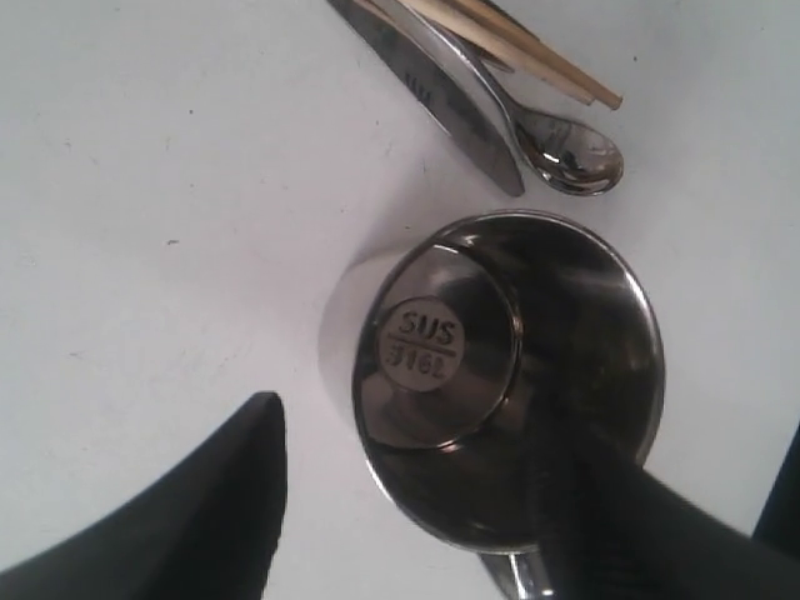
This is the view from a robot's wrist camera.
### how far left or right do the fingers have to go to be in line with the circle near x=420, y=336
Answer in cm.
0.7 cm to the right

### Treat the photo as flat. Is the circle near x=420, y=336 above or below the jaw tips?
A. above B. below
A.

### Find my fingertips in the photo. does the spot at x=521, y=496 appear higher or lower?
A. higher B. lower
B.

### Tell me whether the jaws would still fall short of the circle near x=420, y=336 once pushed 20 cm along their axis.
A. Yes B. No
B.

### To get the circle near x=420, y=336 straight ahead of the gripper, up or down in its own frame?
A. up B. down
B.

